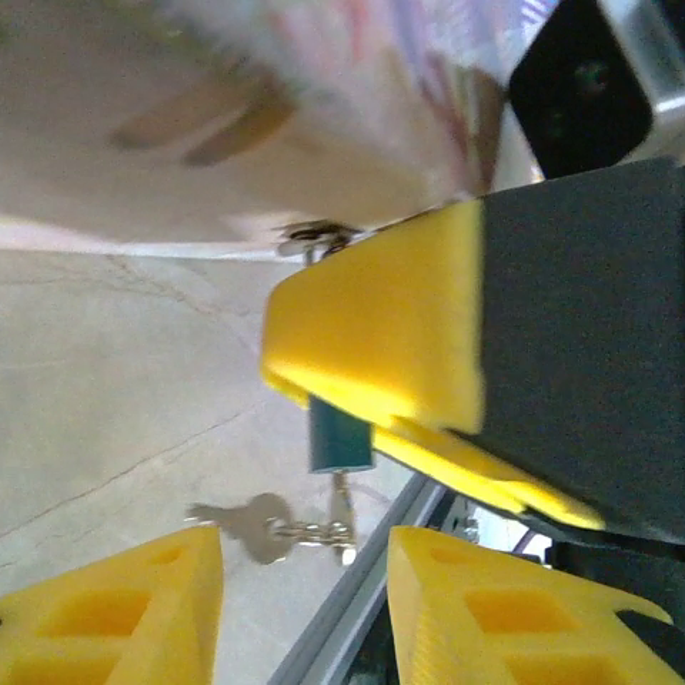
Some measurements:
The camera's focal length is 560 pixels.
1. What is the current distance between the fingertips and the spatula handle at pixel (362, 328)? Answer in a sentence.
I can't tell, because I don't see any spatula handle.
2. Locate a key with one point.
(250, 523)
